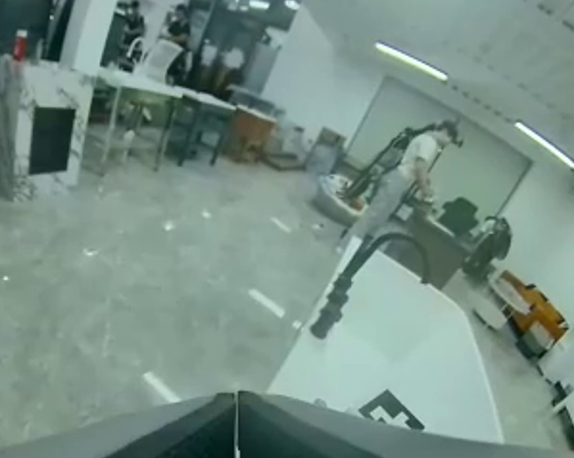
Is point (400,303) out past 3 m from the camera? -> No.
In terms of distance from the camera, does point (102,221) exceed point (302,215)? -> No.
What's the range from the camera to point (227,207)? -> Around 2.61 m.
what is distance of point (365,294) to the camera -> Around 1.51 m.
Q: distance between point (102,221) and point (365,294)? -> Around 1.59 m.
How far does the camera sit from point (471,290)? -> Around 4.42 m.
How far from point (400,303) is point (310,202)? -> Around 2.66 m.
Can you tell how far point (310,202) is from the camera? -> Around 4.03 m.
